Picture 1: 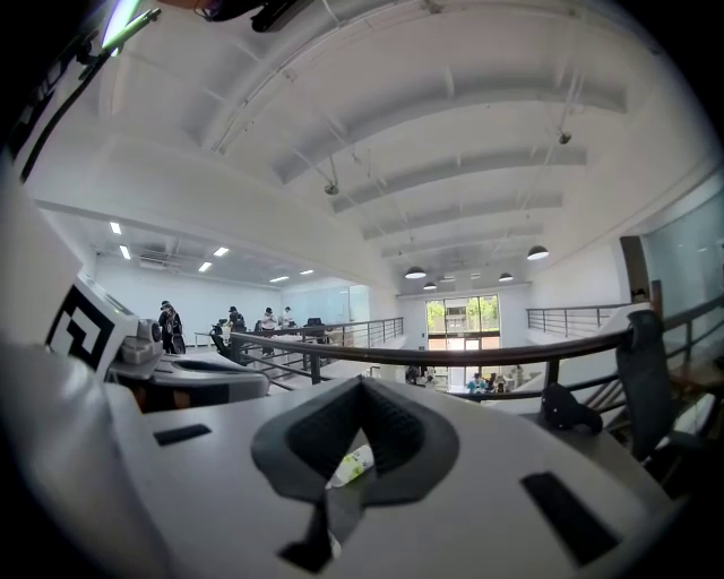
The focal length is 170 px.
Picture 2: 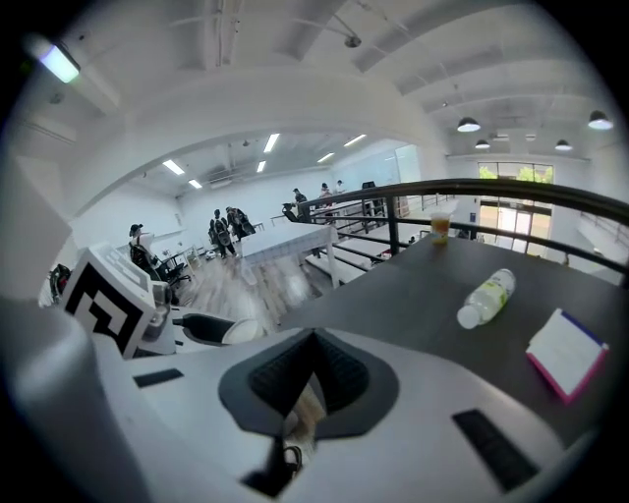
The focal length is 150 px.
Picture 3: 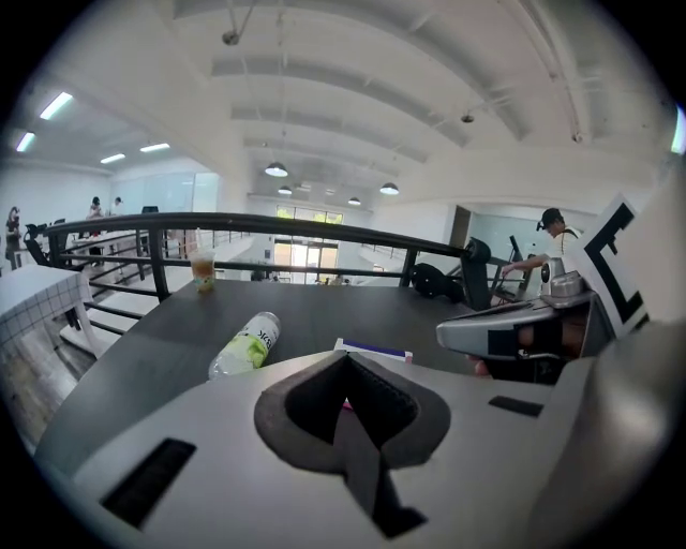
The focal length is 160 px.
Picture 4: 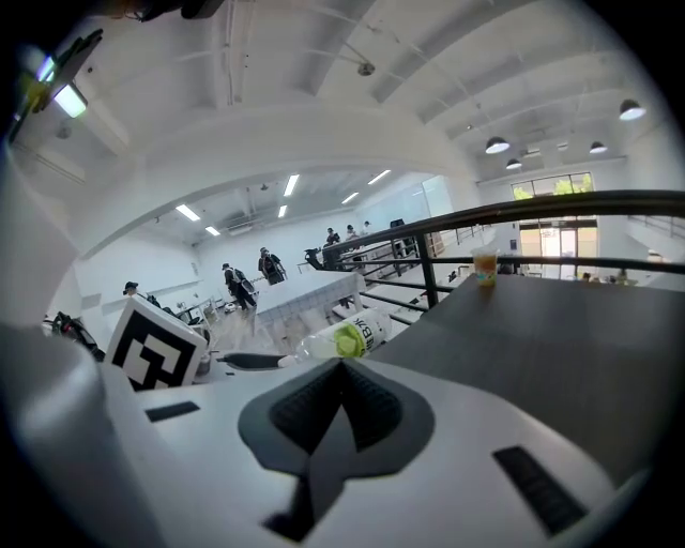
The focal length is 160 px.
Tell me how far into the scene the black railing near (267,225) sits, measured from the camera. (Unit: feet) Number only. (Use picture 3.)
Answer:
2.1
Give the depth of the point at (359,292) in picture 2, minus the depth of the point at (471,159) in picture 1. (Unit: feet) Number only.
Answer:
-6.4
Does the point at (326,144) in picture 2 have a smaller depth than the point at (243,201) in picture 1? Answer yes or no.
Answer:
no
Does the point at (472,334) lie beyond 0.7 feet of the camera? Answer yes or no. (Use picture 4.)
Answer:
yes
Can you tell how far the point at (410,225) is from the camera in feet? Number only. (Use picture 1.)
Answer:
14.7
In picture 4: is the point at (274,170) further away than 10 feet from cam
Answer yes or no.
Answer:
no
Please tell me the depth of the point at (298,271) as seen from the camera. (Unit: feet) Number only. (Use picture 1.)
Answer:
18.9
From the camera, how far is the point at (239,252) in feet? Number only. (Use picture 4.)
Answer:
17.2
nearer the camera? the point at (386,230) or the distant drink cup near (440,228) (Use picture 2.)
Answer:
distant drink cup near (440,228)
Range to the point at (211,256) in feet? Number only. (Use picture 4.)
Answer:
15.9
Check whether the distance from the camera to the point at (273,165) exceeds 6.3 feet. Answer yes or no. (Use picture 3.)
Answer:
yes
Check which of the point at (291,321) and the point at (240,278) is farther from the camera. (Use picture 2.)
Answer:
point at (240,278)
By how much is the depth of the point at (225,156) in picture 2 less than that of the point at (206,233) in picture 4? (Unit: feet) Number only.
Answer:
2.2
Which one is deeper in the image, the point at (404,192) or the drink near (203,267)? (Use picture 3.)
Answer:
point at (404,192)
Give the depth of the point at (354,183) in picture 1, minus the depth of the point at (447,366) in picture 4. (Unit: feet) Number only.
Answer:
9.4
